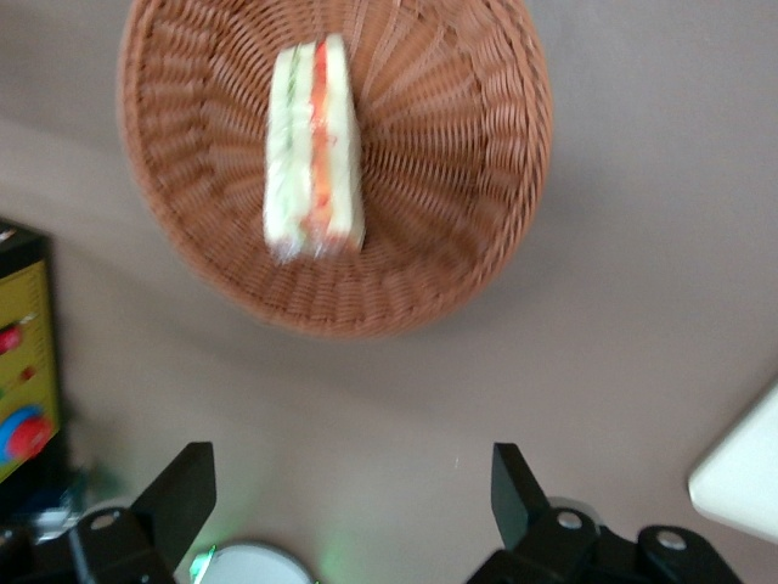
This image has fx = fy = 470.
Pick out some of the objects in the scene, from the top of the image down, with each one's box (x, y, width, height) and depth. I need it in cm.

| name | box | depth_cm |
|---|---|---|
| brown wicker basket | [120, 0, 432, 337] | 33.4 |
| wrapped sandwich | [264, 35, 101, 227] | 26.7 |
| yellow black control box | [0, 219, 67, 302] | 49.3 |
| white plastic object | [689, 384, 89, 159] | 44.9 |

